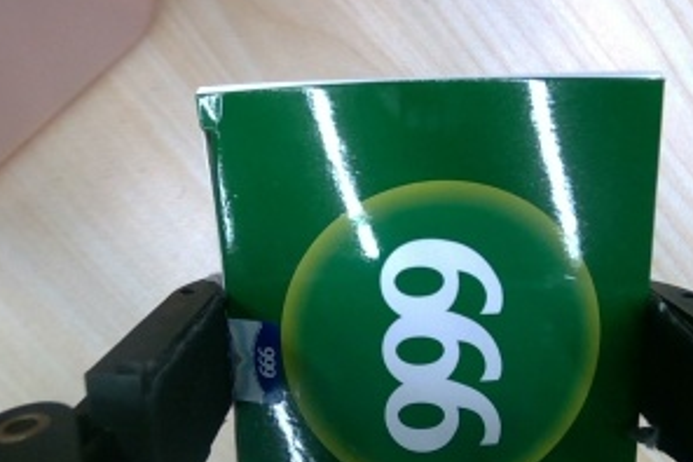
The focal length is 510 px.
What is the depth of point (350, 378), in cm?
8.6
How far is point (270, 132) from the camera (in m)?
0.079
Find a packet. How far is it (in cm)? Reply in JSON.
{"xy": [434, 205], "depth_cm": 8.0}
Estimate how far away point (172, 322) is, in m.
0.078
